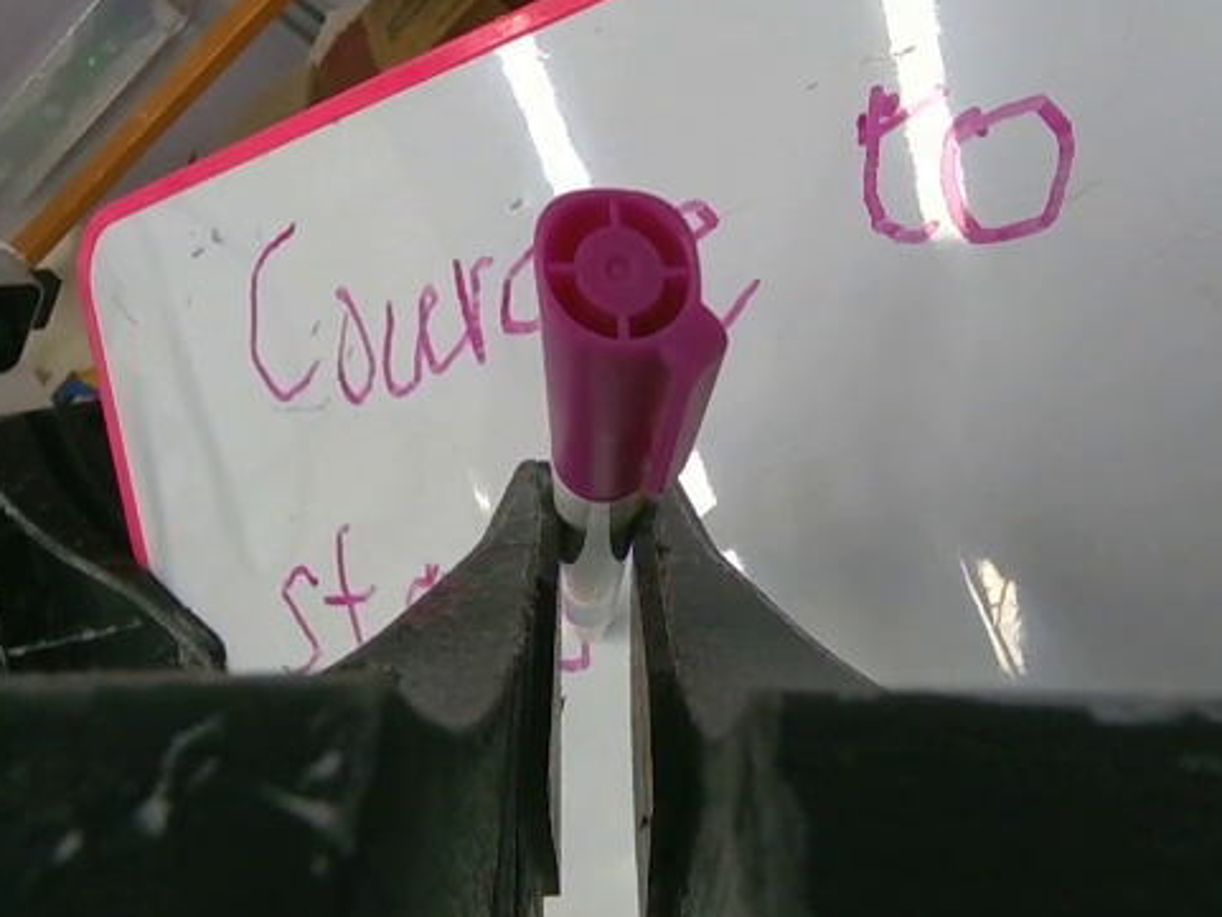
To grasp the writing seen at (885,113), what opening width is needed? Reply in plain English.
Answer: Close to 2.1 centimeters.
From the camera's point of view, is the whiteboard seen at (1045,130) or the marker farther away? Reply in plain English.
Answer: The farther one is the whiteboard.
